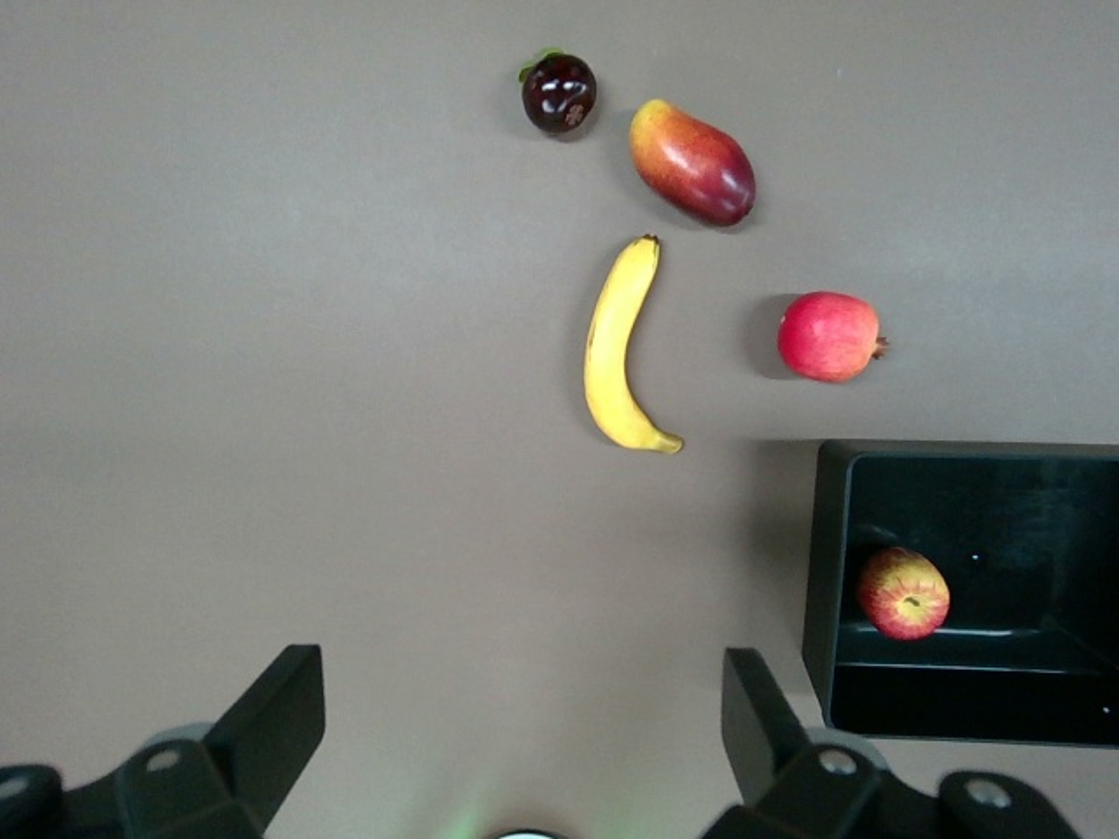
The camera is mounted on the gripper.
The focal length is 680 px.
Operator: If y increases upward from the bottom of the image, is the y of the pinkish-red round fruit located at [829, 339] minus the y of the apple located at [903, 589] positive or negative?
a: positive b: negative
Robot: a
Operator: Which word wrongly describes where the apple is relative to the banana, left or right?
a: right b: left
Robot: b
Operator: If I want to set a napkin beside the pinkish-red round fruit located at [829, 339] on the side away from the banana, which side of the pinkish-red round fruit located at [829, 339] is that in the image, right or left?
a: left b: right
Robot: b
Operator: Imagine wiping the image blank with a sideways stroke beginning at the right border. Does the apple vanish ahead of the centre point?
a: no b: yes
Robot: b
